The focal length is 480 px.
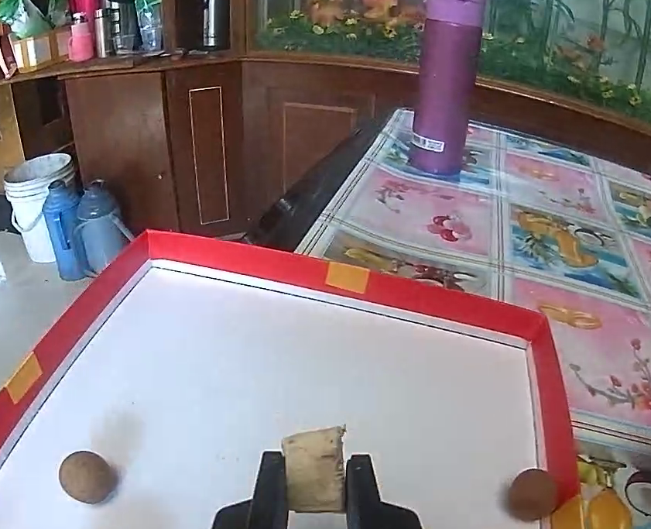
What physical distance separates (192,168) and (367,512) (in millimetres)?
1531

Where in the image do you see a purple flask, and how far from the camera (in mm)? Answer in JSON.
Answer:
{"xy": [447, 78], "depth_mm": 471}

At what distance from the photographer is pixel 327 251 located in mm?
355

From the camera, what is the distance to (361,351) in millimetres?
261

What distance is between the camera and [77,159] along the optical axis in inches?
61.16

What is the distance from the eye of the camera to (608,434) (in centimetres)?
22.9

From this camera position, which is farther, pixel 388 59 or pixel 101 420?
pixel 388 59

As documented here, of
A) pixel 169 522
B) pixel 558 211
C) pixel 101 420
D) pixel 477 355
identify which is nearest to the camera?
pixel 169 522

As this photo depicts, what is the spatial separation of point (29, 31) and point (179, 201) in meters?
0.92

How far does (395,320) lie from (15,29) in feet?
6.00

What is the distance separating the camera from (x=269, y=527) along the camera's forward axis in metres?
0.08

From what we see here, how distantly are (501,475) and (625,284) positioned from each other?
26.1 centimetres

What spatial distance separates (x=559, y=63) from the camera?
120.6 cm

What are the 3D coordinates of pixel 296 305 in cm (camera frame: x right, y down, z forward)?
(-1.8, 2.5, 28.9)

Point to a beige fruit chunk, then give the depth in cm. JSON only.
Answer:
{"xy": [313, 466], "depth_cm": 10.8}

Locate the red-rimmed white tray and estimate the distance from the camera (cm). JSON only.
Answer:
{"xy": [545, 393], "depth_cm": 23.4}

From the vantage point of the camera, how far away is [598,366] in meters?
0.28

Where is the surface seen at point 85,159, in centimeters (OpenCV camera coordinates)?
(-84.9, -40.6, 153.8)

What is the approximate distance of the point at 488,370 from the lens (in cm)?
25.9

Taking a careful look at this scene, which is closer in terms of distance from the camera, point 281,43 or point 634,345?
point 634,345
